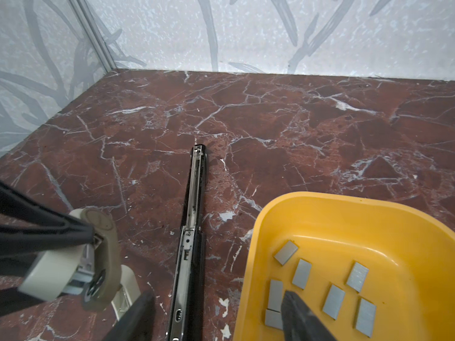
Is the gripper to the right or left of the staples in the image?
left

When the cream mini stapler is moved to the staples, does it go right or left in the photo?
right

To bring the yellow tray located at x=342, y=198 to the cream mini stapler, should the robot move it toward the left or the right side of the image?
left

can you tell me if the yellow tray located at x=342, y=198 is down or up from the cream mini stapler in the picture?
up

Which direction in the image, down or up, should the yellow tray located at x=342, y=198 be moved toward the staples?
down

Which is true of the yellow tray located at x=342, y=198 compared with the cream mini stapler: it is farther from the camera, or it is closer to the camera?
farther

